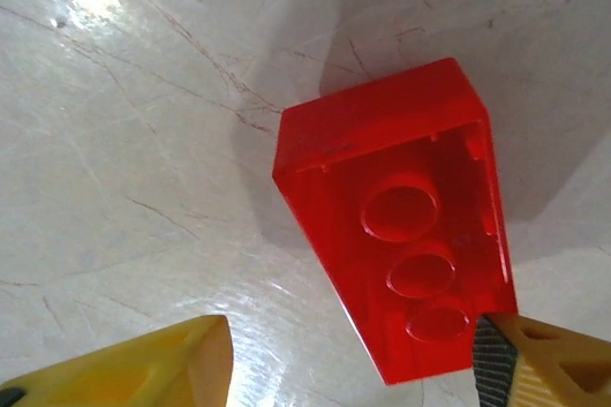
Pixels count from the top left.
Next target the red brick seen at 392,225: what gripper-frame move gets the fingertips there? 0.01 m to the right, 0.03 m up and 0.00 m back from the fingertips.
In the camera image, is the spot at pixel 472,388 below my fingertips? Yes.
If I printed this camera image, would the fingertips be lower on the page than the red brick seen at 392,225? Yes.
